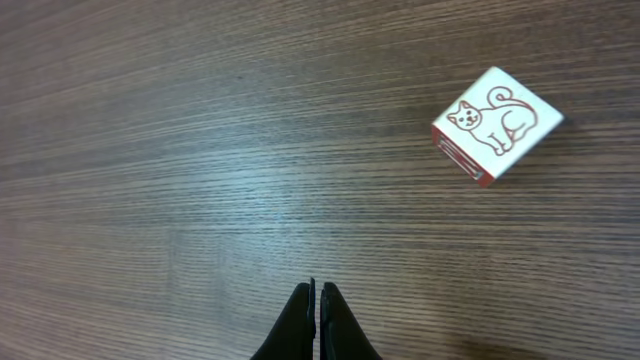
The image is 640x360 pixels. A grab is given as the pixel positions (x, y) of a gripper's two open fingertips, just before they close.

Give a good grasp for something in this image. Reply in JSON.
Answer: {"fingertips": [[438, 181], [535, 91]]}

